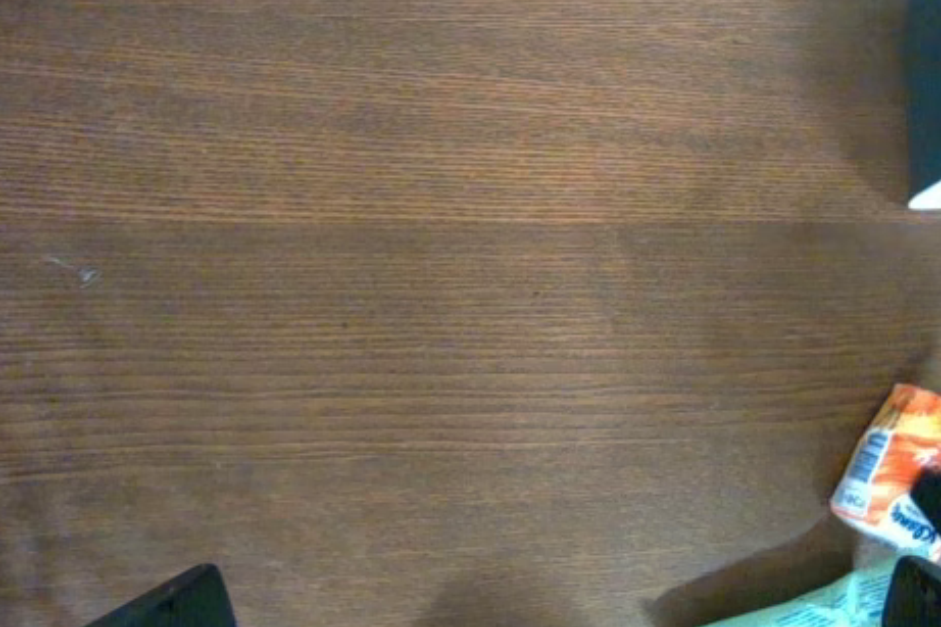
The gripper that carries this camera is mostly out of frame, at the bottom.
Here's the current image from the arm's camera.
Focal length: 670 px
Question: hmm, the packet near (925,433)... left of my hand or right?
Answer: right

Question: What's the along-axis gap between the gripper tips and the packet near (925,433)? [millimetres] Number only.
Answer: 200

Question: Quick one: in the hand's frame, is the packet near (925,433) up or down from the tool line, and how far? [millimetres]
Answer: down by 97

